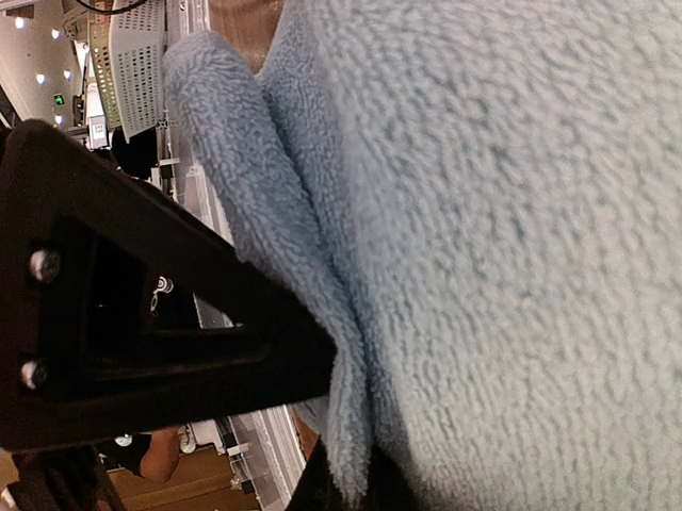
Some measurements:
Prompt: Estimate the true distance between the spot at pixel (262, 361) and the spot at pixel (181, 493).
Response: 2368 mm

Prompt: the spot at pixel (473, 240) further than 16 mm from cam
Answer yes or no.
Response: Yes

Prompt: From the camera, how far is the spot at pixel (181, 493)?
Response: 1687 mm

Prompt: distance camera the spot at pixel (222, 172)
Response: 65 mm

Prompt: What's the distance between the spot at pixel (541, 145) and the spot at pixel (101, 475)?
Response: 153 mm

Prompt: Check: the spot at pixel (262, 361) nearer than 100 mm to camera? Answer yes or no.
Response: Yes

